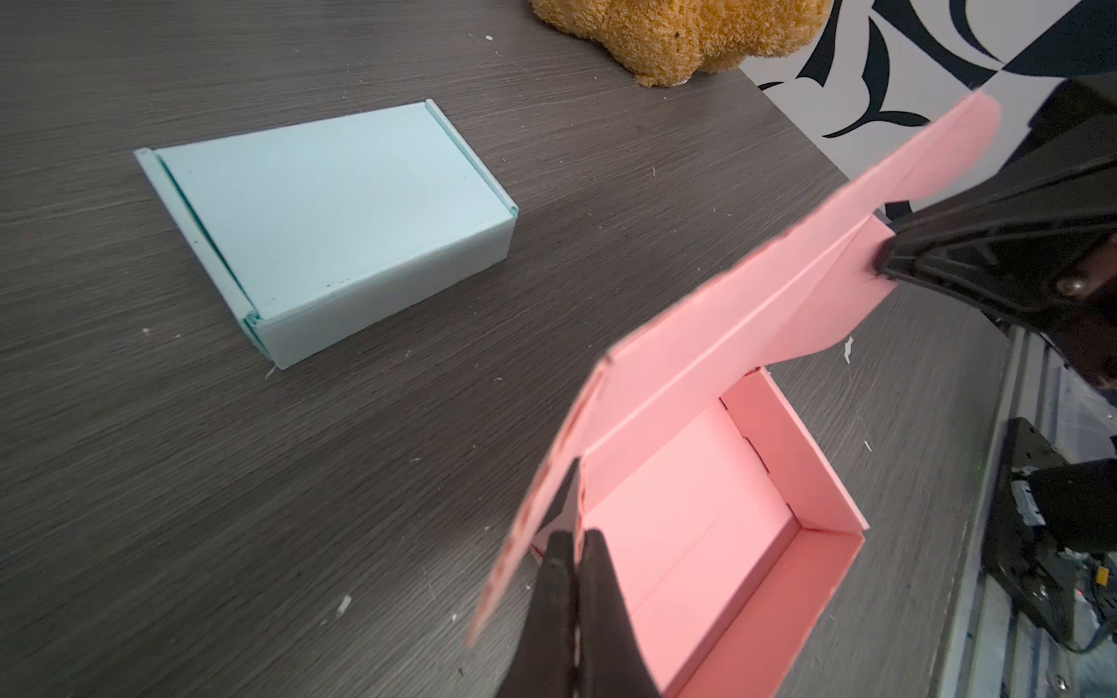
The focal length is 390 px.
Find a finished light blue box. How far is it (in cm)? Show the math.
Location: (343, 216)
Endpoints: (202, 263), (459, 135)
Apparent span = √((459 − 202)² + (263 − 135)²) = 287 px
Physical span ≈ 15.5 cm
Depth = focal length × physical span / apparent span = 390 × 15.5 / 287 = 21.1 cm
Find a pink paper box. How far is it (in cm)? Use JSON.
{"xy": [715, 498], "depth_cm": 25.0}
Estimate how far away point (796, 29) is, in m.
0.39
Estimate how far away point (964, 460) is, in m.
0.36
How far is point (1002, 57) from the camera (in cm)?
45.1
